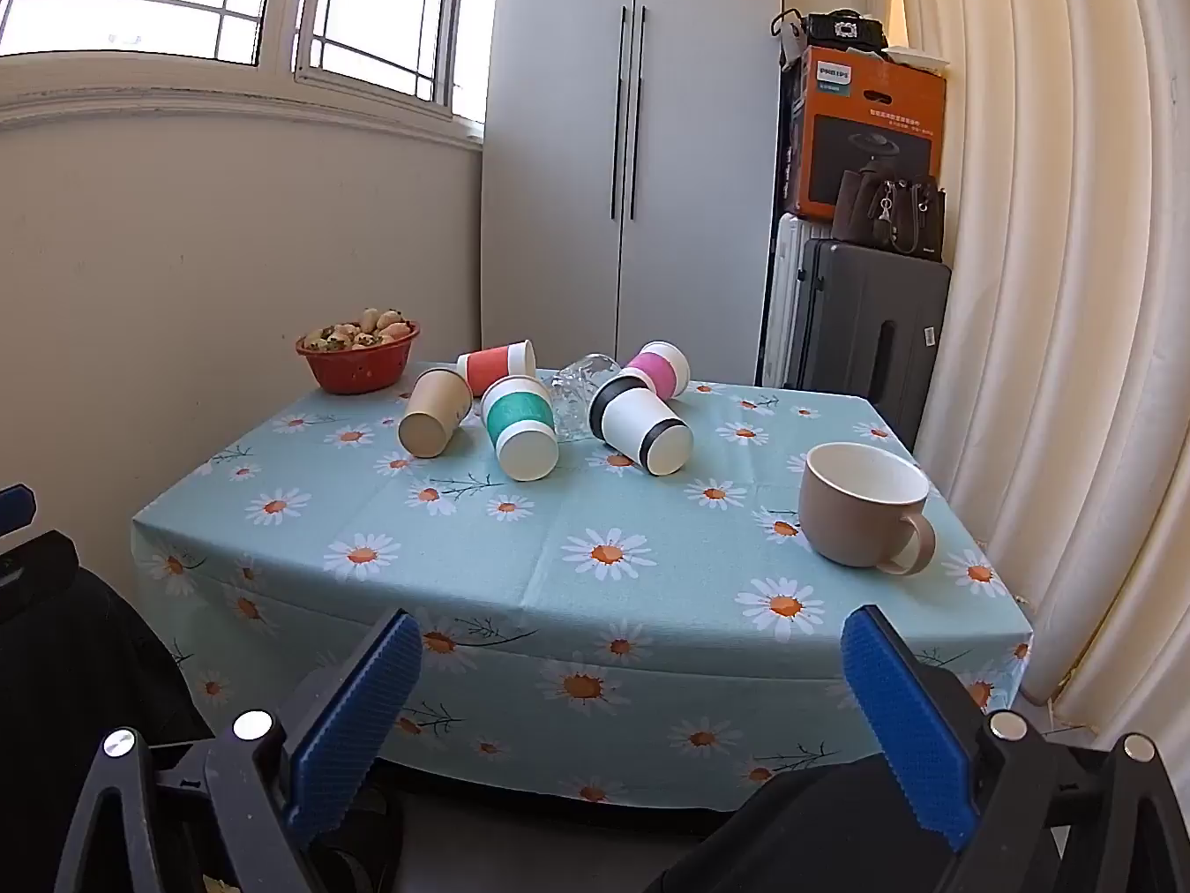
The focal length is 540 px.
- If the beige mug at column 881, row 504 were pushed directly away from the centre of the photo, which way would it move in the image, left or right?
- Right
- If a cursor that belongs on the green-banded paper cup at column 519, row 420 sat on the beige mug instead, which way would it be off, right or left?
- Right
- Is it false that the brown paper cup at column 440, row 401 is closer to the camera than the beige mug?
- Yes
- Would the lens need a longer focus distance for the beige mug than for the brown paper cup at column 440, row 401?
- No
